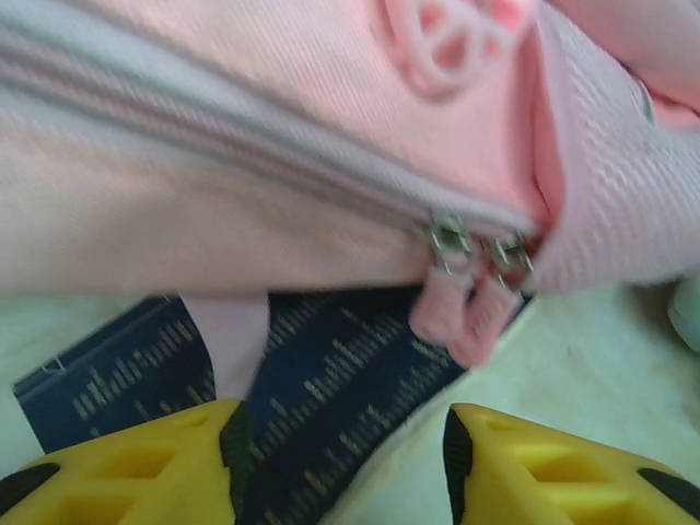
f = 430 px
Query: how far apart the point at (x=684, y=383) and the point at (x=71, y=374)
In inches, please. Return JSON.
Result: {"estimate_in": 10.0}
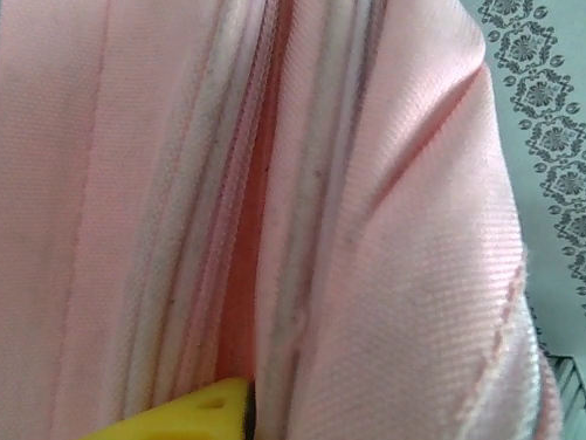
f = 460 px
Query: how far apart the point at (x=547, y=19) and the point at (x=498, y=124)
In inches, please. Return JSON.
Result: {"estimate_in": 5.2}
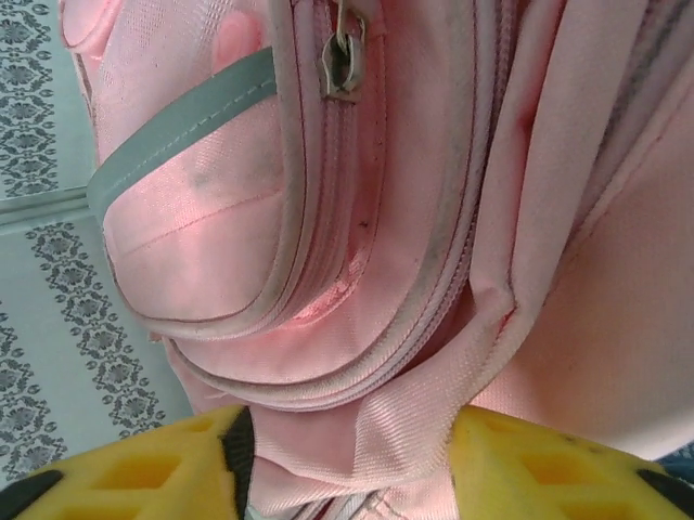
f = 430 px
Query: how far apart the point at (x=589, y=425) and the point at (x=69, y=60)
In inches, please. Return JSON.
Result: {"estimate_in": 24.6}
